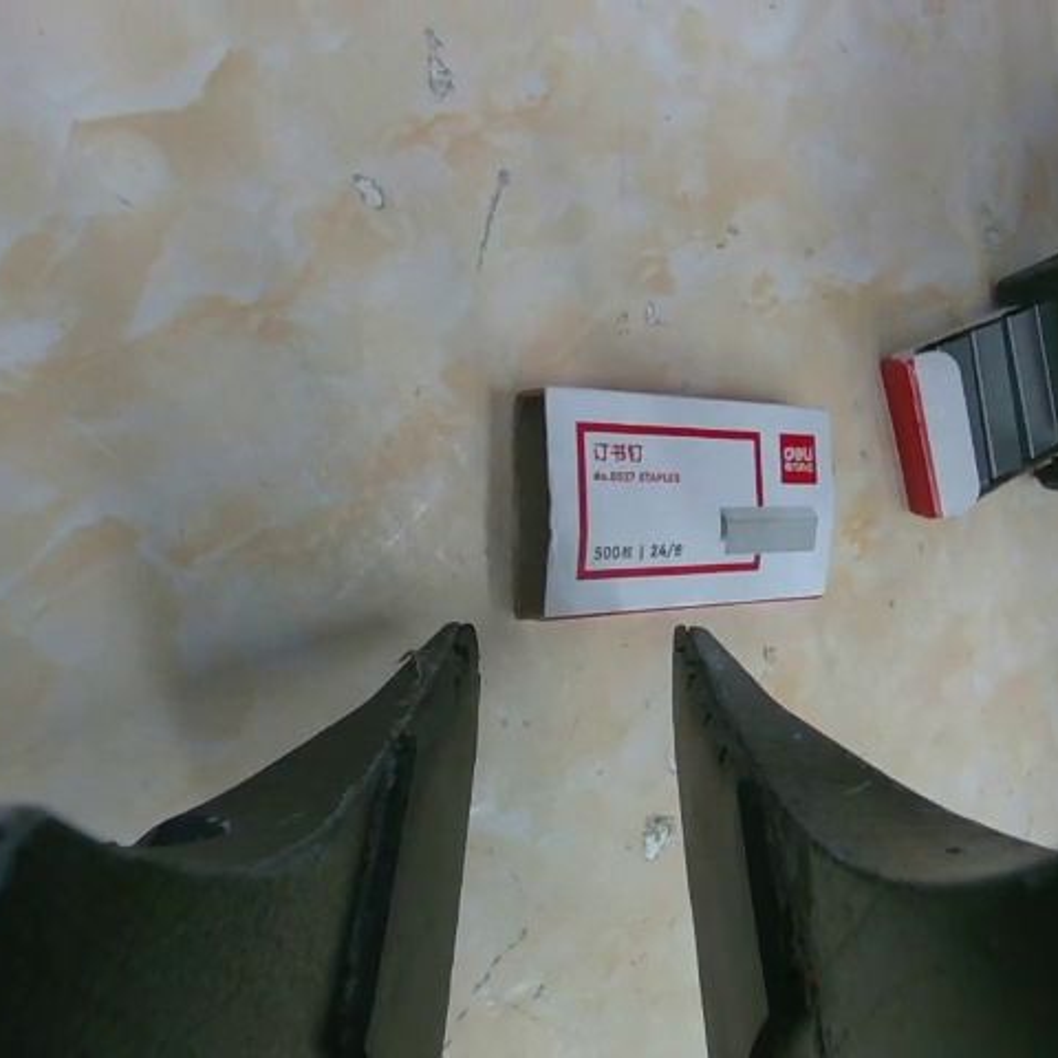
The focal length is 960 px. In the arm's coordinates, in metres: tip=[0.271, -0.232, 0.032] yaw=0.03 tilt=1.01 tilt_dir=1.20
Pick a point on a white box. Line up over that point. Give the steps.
White box: at (677, 486)
Spot straight below the gripper: (508, 642)
Error right in the image ≈ 0.028 m
Error up in the image ≈ 0.027 m
Image right, in the arm's axes = (cos(yaw), sin(yaw)) = (cos(0.03), sin(0.03)) = (1.000, 0.030)
Image up, in the arm's axes = (-sin(yaw), cos(yaw)) = (-0.030, 1.000)
Move = error right · image right + error up · image up = 0.028 · (1.000, 0.030) + 0.027 · (-0.030, 1.000) = (0.027, 0.028) m
Target = tip + move = (0.271, -0.232) + (0.027, 0.028) = (0.298, -0.204) m
Length of the move = √(0.027² + 0.028²) = 0.039 m
Lined up to begin with (within 0.02 m)? 0.039 ≥ 0.02, so no
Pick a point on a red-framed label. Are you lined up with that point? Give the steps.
Red-framed label: at (600, 452)
Spot straight below the gripper: (508, 642)
Error right in the image ≈ 0.010 m
Error up in the image ≈ 0.032 m
Image right, in the arm's axes = (cos(yaw), sin(yaw)) = (cos(0.03), sin(0.03)) = (1.000, 0.030)
Image up, in the arm's axes = (-sin(yaw), cos(yaw)) = (-0.030, 1.000)
Move = error right · image right + error up · image up = 0.010 · (1.000, 0.030) + 0.032 · (-0.030, 1.000) = (0.009, 0.032) m
Target = tip + move = (0.271, -0.232) + (0.009, 0.032) = (0.280, -0.200) m
Length of the move = √(0.009² + 0.032²) = 0.033 m
Lined up (within 0.02 m)? 0.033 ≥ 0.02, so no
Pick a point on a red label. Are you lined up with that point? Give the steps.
Red label: at (794, 441)
Spot straight below the gripper: (508, 642)
Error right in the image ≈ 0.057 m
Error up in the image ≈ 0.037 m
Image right, in the arm's axes = (cos(yaw), sin(yaw)) = (cos(0.03), sin(0.03)) = (1.000, 0.030)
Image up, in the arm's axes = (-sin(yaw), cos(yaw)) = (-0.030, 1.000)
Move = error right · image right + error up · image up = 0.057 · (1.000, 0.030) + 0.037 · (-0.030, 1.000) = (0.056, 0.039) m
Target = tip + move = (0.271, -0.232) + (0.056, 0.039) = (0.327, -0.193) m
Length of the move = √(0.056² + 0.039²) = 0.068 m
Lined up (within 0.02 m)? 0.068 ≥ 0.02, so no
